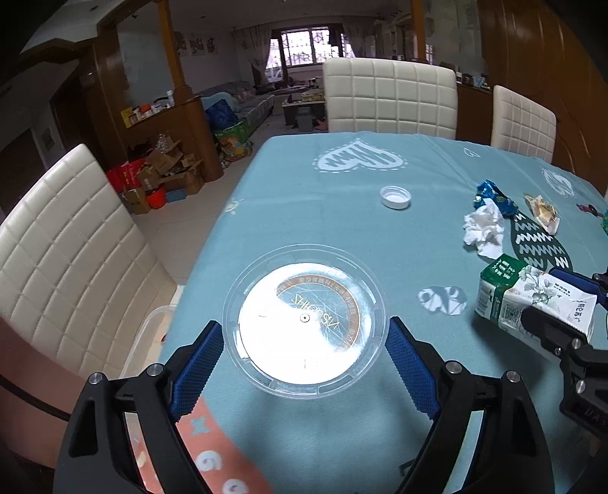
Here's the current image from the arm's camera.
nearest pick (the spot at (x=378, y=410), the spot at (x=450, y=125)): spot at (x=378, y=410)
spatial distance the spot at (x=462, y=231) to the spot at (x=209, y=408) (millimetres): 319
further back: the spot at (x=447, y=107) or the spot at (x=462, y=231): spot at (x=447, y=107)
lens-to-spot at (x=467, y=350) distance (millimetres): 147
the spot at (x=209, y=408) depth value (millimetres): 143
measured distance the spot at (x=447, y=107) to the spot at (x=378, y=410) (millimetres): 734
